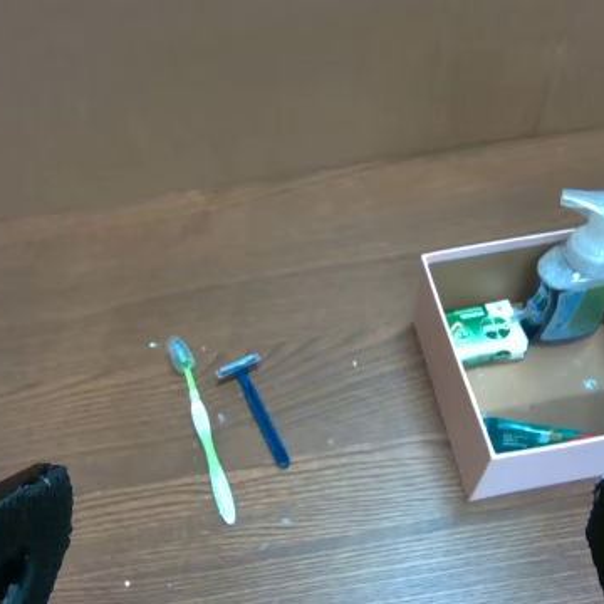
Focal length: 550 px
Approach-axis distance from fingertips to the blue razor, please.
~37.1 cm.
How far laterally do the gripper fingers have to travel to be aligned with the blue razor?
Left 8.6 cm.
